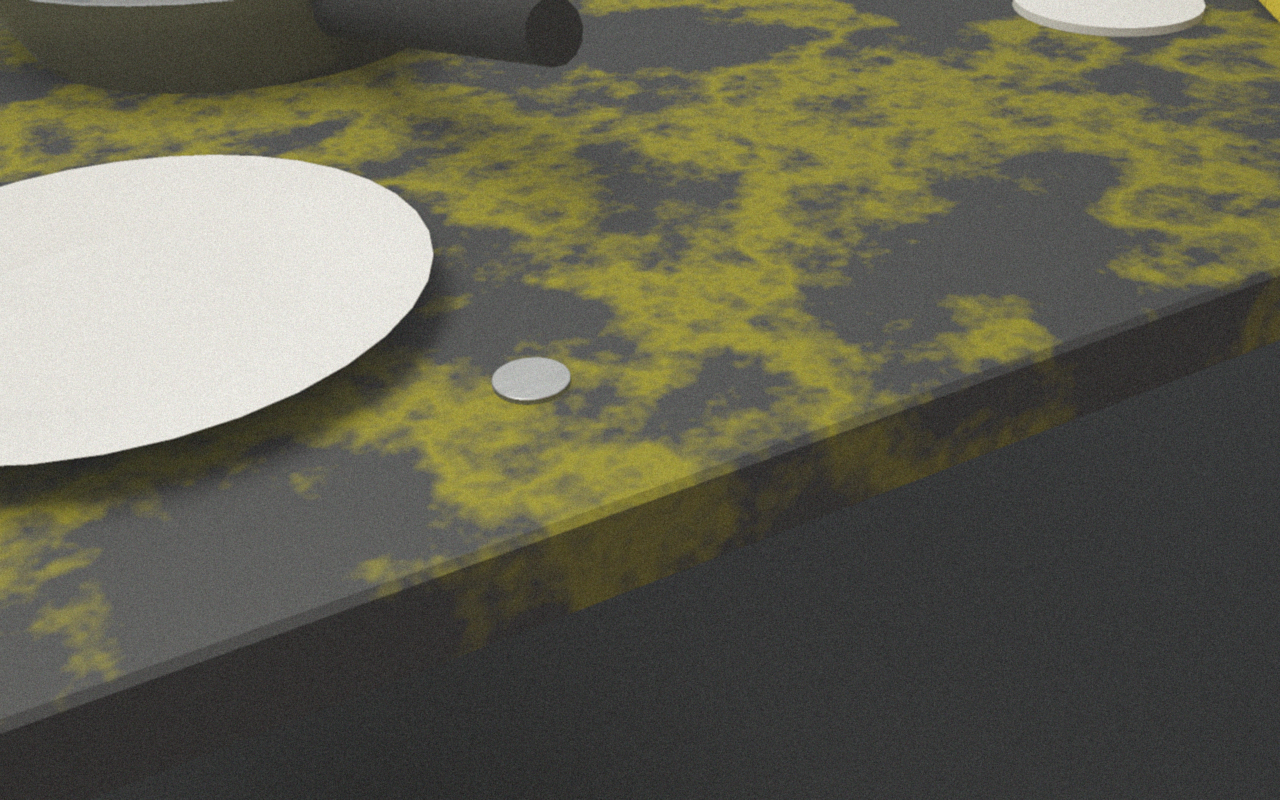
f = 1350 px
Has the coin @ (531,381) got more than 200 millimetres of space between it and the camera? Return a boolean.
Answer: True
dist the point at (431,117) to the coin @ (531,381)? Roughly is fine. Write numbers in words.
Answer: Two hundred fourteen millimetres.
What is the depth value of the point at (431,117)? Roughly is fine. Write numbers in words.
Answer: Five hundred forty-eight millimetres.
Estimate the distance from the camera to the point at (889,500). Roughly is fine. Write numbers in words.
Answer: One thousand seven hundred eighty-three millimetres.
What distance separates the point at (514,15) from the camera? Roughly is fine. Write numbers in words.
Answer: Four hundred twenty-nine millimetres.
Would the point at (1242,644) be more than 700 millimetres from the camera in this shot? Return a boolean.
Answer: True
